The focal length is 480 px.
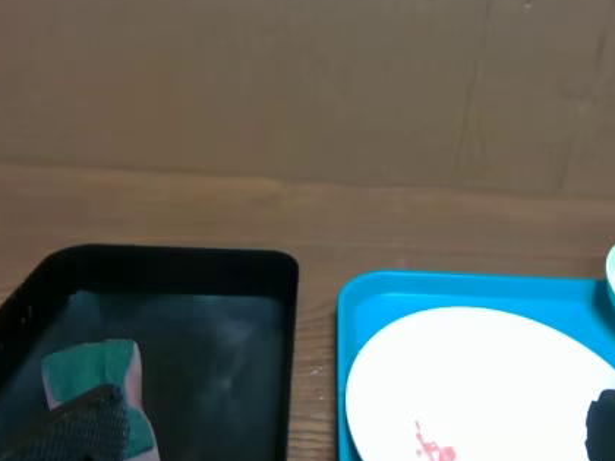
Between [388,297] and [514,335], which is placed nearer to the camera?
[514,335]

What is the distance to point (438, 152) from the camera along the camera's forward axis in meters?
0.597

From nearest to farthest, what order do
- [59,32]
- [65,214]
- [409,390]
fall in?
1. [409,390]
2. [65,214]
3. [59,32]

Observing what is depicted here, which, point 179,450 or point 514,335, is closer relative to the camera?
point 179,450

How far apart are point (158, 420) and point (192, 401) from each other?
22mm

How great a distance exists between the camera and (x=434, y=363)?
0.318 metres

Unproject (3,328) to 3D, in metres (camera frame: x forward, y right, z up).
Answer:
(0.313, -0.187, -0.061)

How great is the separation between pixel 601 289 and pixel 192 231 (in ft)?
1.285

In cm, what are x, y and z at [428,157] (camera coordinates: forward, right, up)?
(60.1, 15.6, 9.4)

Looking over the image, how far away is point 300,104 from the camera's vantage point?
583 millimetres

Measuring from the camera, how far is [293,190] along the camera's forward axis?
58.8cm

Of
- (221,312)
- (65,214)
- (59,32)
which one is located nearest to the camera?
(221,312)

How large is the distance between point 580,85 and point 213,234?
46.6 cm

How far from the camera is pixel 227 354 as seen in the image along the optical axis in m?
0.335

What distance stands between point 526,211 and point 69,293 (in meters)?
0.489

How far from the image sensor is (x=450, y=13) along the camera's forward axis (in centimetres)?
52.5

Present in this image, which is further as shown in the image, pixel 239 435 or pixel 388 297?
pixel 388 297

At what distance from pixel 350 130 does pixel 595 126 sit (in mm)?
311

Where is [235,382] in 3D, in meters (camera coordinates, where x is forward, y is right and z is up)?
(0.314, -0.046, -0.099)

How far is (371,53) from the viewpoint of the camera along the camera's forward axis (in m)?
0.551

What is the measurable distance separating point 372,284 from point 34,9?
18.92 inches

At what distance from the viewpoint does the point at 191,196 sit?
1.854ft

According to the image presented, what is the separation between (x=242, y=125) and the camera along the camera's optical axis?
60.0 centimetres
